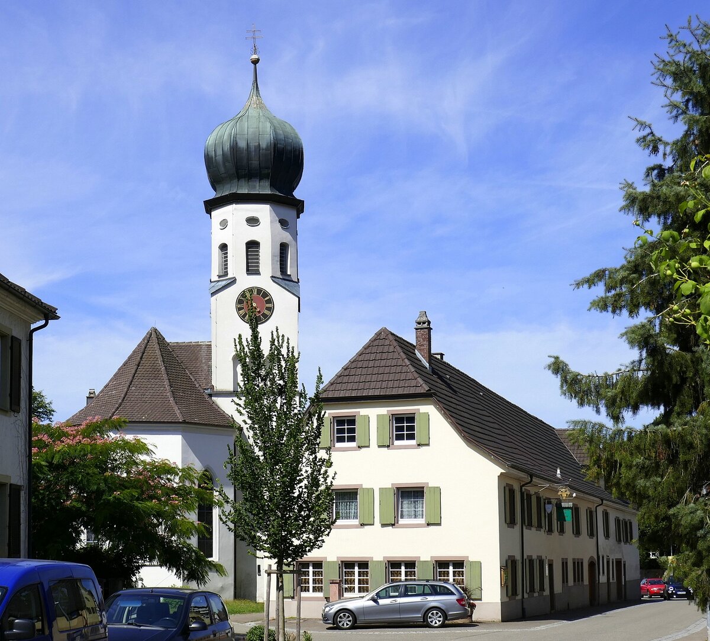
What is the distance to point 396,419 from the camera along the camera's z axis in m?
35.6

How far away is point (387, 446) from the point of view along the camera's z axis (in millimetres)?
35375

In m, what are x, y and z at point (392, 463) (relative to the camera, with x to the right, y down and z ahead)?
(1.23, 4.68, 35.22)

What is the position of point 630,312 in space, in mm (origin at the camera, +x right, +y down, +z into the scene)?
(4895, -147, 19141)

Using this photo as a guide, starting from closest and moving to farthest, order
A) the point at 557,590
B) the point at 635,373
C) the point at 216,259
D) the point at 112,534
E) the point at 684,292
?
the point at 684,292 → the point at 635,373 → the point at 112,534 → the point at 557,590 → the point at 216,259

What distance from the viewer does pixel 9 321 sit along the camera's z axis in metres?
20.2

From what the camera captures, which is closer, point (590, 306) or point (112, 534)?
point (590, 306)

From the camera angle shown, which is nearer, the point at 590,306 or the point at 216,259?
the point at 590,306

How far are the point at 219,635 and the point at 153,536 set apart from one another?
8415 millimetres

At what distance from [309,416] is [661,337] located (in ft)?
21.1

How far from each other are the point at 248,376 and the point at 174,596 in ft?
18.8

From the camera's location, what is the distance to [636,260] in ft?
61.8

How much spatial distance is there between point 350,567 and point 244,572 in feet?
28.0

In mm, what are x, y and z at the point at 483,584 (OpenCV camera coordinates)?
(3951, 8139, 33219)

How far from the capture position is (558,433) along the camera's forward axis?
59.0 metres

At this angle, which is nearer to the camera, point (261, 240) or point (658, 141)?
point (658, 141)

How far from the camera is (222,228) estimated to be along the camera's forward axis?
47.9 m

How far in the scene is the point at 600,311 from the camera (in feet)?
63.2

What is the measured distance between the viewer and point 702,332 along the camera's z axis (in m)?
6.90

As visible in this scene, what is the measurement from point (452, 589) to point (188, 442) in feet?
43.8

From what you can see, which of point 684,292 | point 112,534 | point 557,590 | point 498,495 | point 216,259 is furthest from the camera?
point 216,259

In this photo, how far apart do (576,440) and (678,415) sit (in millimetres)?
1793

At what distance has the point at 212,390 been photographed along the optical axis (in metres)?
45.1
